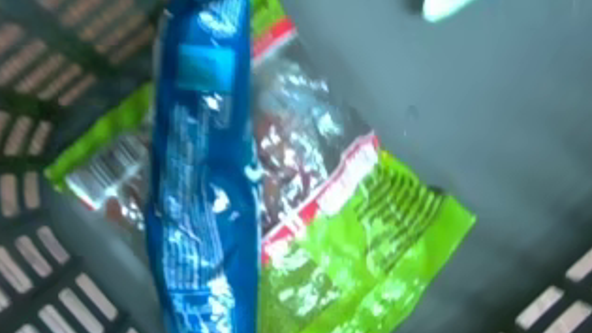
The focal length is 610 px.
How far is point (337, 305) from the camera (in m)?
0.303
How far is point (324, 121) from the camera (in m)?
0.298
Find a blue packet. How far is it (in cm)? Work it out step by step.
Pixel: (200, 217)
Edge pixels: (149, 190), (258, 190)
Size in the image = 258 - 149 = 109 px
Real size: about 4.8 cm
Distance from the camera = focal length * real size / size in the image = 610 * 4.8 / 109 = 26.9 cm
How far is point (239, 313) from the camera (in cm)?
26.6
